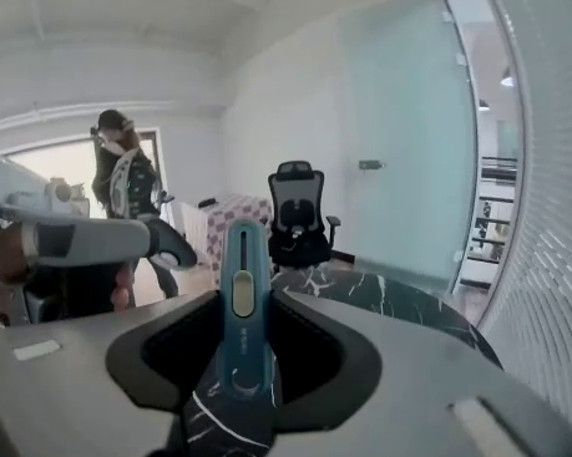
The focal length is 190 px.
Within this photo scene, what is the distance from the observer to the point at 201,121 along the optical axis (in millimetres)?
2532

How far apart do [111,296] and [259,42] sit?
2914 millimetres

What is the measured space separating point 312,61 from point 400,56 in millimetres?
862

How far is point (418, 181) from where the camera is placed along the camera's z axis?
4.425ft

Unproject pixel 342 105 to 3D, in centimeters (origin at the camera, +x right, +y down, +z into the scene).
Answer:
(55.4, -109.9, 149.8)

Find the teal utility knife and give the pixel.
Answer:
(243, 310)

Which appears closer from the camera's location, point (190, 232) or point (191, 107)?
point (190, 232)

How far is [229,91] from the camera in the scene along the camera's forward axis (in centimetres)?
228.5

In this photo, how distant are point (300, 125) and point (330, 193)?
2.609 feet

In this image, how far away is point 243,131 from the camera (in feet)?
7.820

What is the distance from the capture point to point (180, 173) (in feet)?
8.412

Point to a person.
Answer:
(122, 178)

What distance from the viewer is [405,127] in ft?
4.142

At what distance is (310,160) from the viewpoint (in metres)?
1.908

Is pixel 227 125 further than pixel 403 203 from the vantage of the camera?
Yes

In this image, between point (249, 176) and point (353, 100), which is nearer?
point (353, 100)

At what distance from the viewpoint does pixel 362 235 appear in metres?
1.804

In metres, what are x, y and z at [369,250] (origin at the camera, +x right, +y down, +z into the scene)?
(0.801, 0.224, 1.797)

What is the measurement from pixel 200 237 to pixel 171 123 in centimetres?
207.0
